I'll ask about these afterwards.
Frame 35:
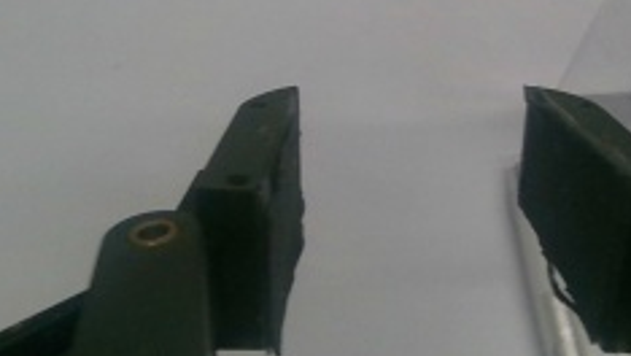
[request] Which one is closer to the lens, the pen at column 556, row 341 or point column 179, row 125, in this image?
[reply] pen at column 556, row 341
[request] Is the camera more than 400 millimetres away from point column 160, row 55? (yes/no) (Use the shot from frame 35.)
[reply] no
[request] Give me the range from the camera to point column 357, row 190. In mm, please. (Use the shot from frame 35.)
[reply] 201
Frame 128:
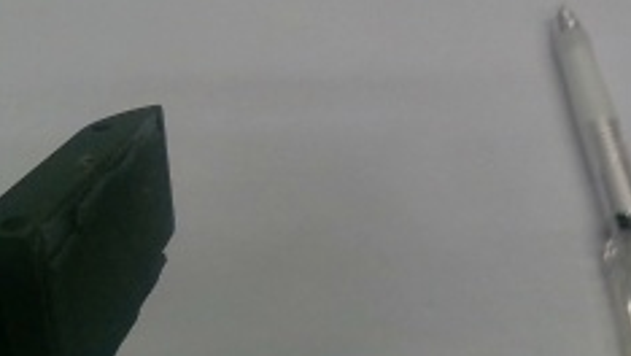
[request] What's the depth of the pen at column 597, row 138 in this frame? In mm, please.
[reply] 176
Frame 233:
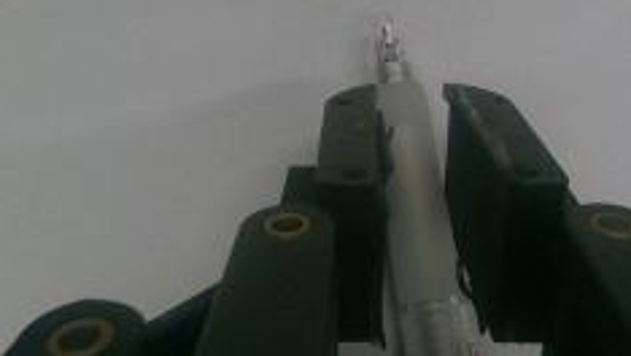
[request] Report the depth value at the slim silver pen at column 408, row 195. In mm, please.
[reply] 95
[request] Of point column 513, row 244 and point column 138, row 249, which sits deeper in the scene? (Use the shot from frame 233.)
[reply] point column 138, row 249
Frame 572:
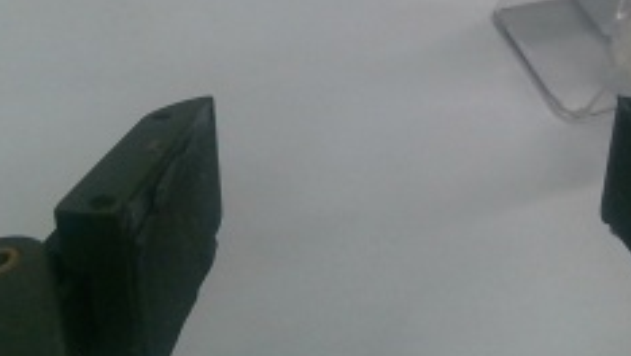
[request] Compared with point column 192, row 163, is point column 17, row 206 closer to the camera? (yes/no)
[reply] no
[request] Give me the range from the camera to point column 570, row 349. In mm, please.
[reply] 167
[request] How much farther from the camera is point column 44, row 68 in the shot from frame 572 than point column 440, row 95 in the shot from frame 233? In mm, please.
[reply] 101
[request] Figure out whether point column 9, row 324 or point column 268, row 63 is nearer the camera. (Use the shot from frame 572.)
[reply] point column 9, row 324
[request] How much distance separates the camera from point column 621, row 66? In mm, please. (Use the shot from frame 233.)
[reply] 117
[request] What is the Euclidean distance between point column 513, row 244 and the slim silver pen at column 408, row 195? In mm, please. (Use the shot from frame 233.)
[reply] 22
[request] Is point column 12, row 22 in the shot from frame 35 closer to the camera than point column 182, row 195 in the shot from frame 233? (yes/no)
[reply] no
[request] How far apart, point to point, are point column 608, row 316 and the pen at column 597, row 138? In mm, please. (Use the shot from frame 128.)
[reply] 57
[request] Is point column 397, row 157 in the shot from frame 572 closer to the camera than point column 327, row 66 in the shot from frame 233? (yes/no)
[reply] no
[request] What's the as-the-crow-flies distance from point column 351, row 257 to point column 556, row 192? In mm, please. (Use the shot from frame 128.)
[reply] 63
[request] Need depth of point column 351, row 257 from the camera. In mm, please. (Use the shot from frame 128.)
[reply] 155
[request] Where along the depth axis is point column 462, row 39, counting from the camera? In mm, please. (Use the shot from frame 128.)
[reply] 198
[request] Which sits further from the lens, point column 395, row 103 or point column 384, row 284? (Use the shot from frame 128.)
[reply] point column 395, row 103
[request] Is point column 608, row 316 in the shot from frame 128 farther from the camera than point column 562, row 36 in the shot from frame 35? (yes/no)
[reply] no
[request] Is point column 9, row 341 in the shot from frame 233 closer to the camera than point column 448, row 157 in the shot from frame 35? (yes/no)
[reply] yes
